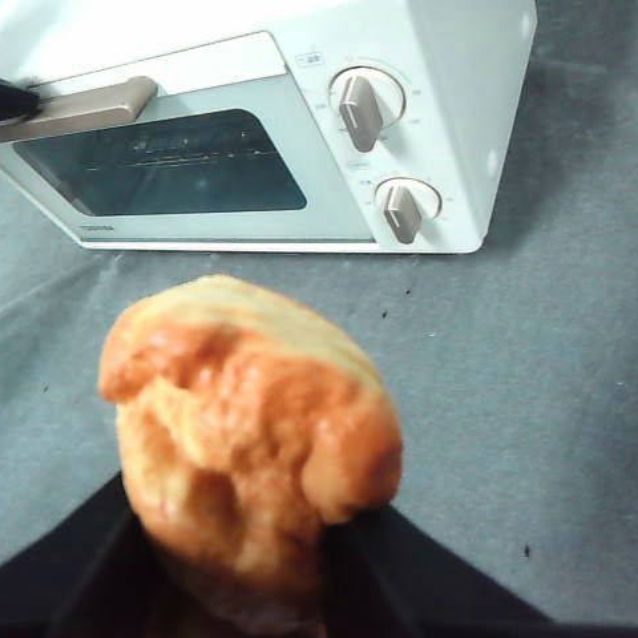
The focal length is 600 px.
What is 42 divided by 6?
7
Does the bread at (254, 432) fit in 3.3 inches of space side to side?
yes
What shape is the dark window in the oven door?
A rectangle with rounded corners
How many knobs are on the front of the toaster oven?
There are two knobs on the front of the toaster oven.
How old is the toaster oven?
The photo can't show how old the toaster oven is.
